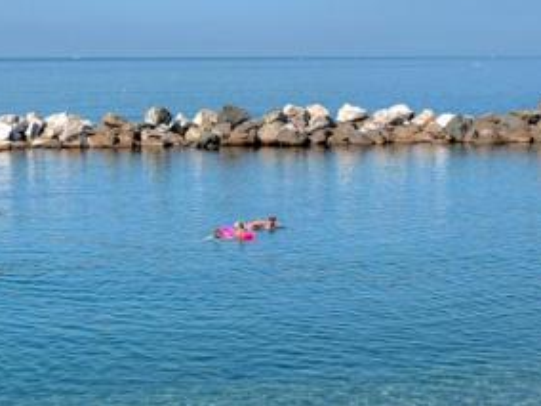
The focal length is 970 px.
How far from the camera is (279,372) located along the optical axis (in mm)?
29508

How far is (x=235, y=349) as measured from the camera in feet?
104

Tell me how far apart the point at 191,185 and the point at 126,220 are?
13094 millimetres

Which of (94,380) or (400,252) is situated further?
(400,252)

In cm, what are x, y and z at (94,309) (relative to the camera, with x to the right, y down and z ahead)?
(-664, 403, 3606)

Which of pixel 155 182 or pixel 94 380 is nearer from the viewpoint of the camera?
pixel 94 380

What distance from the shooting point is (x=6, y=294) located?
125 ft

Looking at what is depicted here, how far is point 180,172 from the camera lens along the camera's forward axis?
73.0 m

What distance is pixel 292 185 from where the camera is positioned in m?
66.4

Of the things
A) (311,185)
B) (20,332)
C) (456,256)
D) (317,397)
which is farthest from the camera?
(311,185)

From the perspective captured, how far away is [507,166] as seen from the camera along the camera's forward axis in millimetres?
76538

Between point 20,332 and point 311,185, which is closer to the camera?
point 20,332

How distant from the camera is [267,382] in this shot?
2867 centimetres

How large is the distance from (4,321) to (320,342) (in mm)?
11505

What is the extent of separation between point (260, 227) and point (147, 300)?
14269 millimetres

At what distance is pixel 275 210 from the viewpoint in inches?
2237

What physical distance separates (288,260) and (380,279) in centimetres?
521

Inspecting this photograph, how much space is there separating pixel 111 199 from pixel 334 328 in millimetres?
30508

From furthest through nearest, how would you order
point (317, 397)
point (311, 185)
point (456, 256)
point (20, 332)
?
1. point (311, 185)
2. point (456, 256)
3. point (20, 332)
4. point (317, 397)

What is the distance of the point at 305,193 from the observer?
6320cm

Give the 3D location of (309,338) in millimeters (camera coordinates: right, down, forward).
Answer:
(1297, 4560, 32800)

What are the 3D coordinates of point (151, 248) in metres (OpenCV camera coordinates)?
(-5.78, 2.22, 46.76)

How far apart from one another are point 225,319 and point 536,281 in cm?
1404
